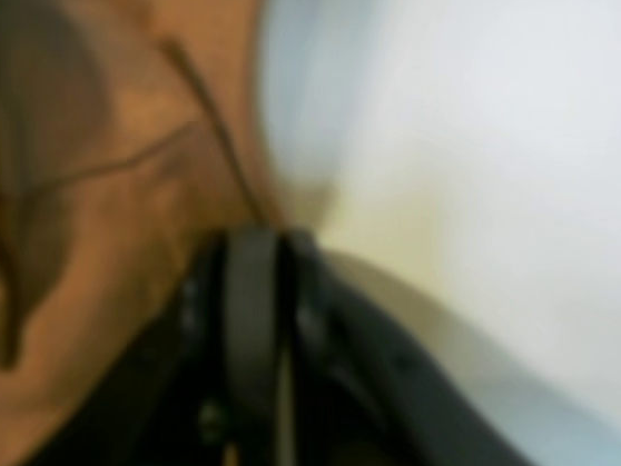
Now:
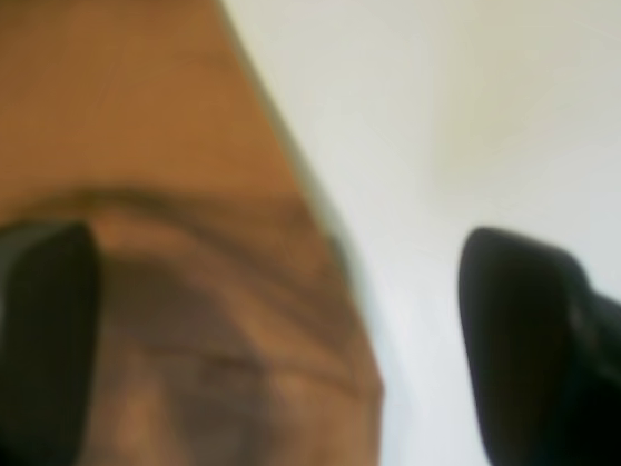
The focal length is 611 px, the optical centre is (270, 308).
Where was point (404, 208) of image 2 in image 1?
out of view
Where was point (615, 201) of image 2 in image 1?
out of view
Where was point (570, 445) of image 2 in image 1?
on the gripper
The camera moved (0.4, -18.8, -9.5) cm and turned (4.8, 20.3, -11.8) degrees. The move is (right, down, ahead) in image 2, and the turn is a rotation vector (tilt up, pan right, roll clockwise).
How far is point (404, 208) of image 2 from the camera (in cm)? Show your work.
In image 1: out of view, so can't triangulate
Estimated depth ≈ 15.5 cm
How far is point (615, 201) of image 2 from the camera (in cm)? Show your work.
In image 1: out of view, so can't triangulate
Estimated depth ≈ 14.9 cm
